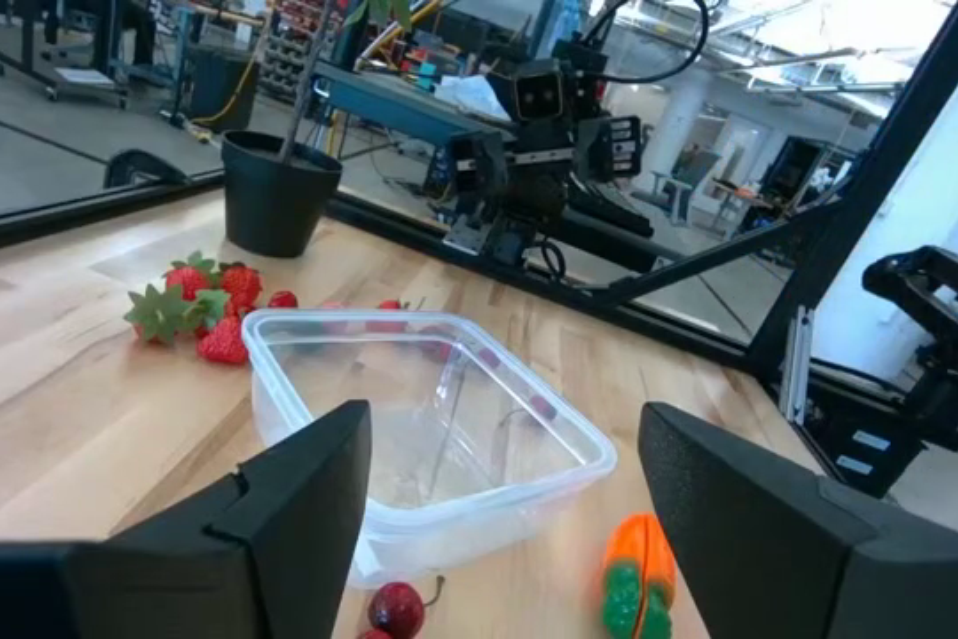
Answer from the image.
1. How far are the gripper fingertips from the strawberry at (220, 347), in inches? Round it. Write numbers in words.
Twelve inches
